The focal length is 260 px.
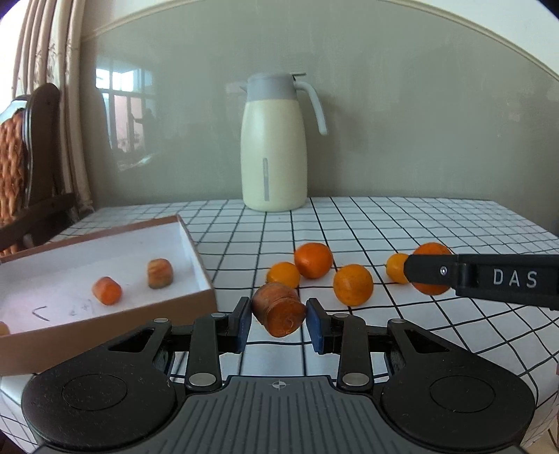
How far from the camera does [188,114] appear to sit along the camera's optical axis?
547 mm

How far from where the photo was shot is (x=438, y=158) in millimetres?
570

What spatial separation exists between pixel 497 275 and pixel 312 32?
0.639 metres

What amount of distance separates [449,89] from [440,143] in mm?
161

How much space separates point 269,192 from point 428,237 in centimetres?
29.0

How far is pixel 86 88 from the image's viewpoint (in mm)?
494

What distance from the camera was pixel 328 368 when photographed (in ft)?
0.559

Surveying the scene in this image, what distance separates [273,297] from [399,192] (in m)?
0.584

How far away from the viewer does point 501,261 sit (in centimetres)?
7.1

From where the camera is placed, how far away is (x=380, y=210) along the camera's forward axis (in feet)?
1.633

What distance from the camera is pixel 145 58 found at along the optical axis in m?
0.481

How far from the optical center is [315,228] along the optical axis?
1.361ft

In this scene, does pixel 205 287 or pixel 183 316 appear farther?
pixel 205 287

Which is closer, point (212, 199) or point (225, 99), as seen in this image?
point (225, 99)

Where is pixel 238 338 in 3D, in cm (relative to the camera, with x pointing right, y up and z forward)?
(-1.7, -3.9, 10.0)

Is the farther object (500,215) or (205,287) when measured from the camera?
(500,215)

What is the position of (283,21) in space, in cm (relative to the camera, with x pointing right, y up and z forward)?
(1.0, 52.0, 45.5)

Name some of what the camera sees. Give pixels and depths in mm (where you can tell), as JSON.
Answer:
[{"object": "desk", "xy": [436, 223], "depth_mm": 423}, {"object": "box", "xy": [104, 314]}]
